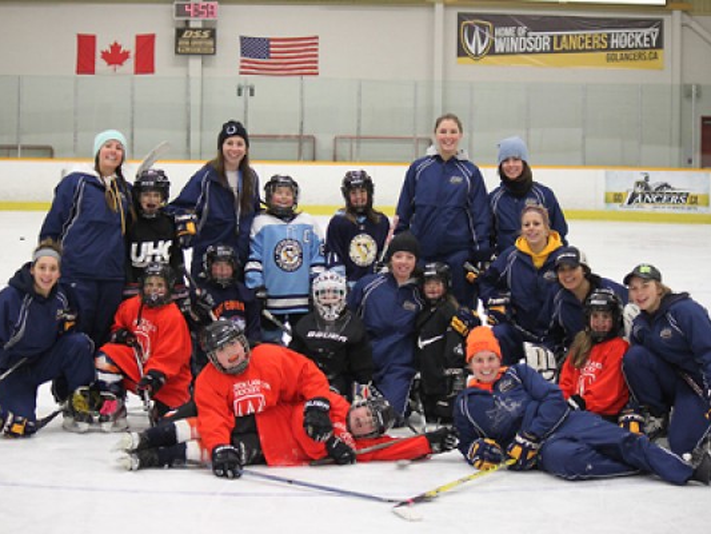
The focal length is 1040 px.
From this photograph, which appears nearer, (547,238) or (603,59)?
(547,238)

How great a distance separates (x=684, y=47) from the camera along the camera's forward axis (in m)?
20.4

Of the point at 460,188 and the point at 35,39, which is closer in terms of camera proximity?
the point at 460,188

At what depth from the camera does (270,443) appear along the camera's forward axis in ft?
13.1

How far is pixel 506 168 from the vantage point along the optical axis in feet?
17.9

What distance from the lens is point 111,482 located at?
12.0 feet

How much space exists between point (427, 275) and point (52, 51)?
55.2ft

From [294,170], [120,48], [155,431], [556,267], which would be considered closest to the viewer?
[155,431]

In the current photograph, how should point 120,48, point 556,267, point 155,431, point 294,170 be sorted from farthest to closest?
point 120,48
point 294,170
point 556,267
point 155,431

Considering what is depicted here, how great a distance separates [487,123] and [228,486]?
51.3 ft

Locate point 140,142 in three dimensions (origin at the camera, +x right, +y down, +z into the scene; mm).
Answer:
(-3839, -2230, 18620)

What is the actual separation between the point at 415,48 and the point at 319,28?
1.90 meters

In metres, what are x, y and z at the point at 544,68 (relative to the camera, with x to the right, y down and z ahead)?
(3.65, -3.81, 20.13)

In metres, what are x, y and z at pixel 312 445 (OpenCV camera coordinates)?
(-0.16, 0.68, 3.99)

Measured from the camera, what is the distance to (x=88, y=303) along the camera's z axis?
15.9 feet

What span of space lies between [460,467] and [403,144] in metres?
15.1

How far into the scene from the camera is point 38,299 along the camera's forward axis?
14.6ft

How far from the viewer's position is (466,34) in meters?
20.3

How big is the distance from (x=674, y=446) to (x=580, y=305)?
2.83ft

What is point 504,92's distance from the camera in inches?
732

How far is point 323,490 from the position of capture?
3589 millimetres

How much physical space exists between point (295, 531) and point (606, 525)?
96cm

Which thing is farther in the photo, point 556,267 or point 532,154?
point 532,154
